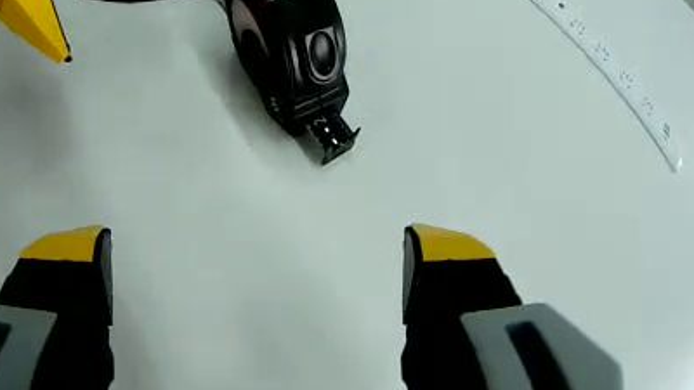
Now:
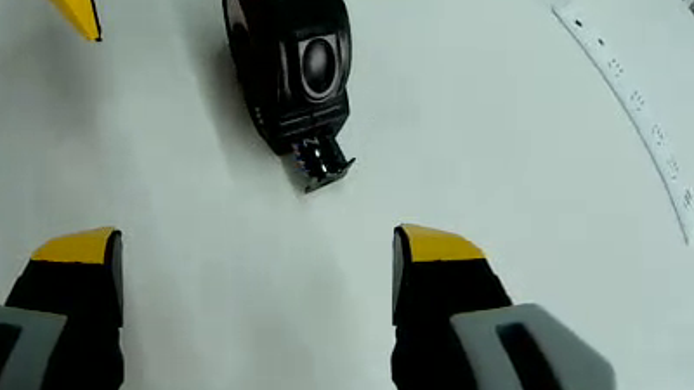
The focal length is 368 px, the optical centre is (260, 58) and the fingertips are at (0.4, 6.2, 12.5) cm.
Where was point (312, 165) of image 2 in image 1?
[325, 139]
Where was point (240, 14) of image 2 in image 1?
[250, 21]
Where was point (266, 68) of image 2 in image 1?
[276, 63]
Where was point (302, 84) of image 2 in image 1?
[311, 70]
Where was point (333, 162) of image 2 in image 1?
[342, 134]
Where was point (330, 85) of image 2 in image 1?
[333, 69]
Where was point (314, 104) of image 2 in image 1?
[322, 86]
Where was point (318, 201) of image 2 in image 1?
[333, 172]
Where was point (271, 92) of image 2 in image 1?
[284, 82]
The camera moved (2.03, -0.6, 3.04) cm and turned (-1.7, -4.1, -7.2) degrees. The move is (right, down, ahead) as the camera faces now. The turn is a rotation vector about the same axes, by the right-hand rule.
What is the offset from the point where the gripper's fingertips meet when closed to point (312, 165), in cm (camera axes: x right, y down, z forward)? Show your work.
Same point in image 1: (325, 139)
Lens distortion: small
Corrected for the turn = (325, 139) rotated by (1.7, 4.1, 7.2) degrees = (342, 138)
Disparity in x = 342 - 312 = 30 px
Pixels from centre = 342 - 260 = 82 px
Depth = (focal length * move right - pixels from centre * move ahead) / disparity = (368 * 2.03 - 82 * 3.04) / 30 = (747.04 - 249.28) / 30 = 497.76 / 30 = 16.6 cm
Right of the camera: about 2.5 cm
Down from the camera: about 5.0 cm
Offset = (right, down, depth) - fingertips = (2.5, 5.0, 16.6) - (0.4, 6.2, 12.5) = (2.1, -1.2, 4.1) cm
Between the fingers? no
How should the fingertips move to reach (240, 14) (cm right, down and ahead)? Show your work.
Same point in image 1: (250, 21)
Lens distortion: small
Corrected for the turn = (250, 21) rotated by (1.7, 4.1, 7.2) degrees = (282, 11)
Disparity in x = 282 - 240 = 42 px
Pixels from centre = 282 - 260 = 22 px
Depth = (focal length * move right - pixels from centre * move ahead) / disparity = (368 * 2.03 - 22 * 3.04) / 42 = (747.04 - 66.88) / 42 = 680.16 / 42 = 16.2 cm
Right of the camera = (x - centre x) * depth / focal length = (240 - 260) * 16.2 / 368 = -0.9 cm
Down from the camera = (y - centre y) * depth / focal length = (14 - 58) * 16.2 / 368 = -1.9 cm
Offset = (right, down, depth) - fingertips = (-0.9, -1.9, 16.2) - (0.4, 6.2, 12.5) = (-1.3, -8.1, 3.7) cm
Between the fingers? no
